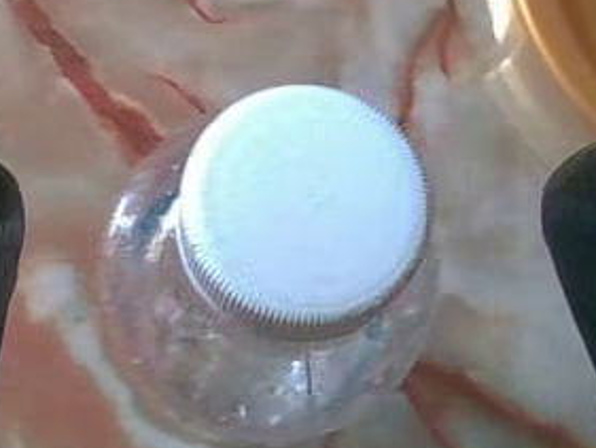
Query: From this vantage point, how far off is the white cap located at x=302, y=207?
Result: 3.9 in
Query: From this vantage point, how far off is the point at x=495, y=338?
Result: 9.6 in
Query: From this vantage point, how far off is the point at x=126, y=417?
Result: 8.8 in
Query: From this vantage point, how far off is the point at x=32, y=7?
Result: 9.8 in
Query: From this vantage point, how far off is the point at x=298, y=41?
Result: 10.2 in
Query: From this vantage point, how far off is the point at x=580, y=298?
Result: 3.9 in
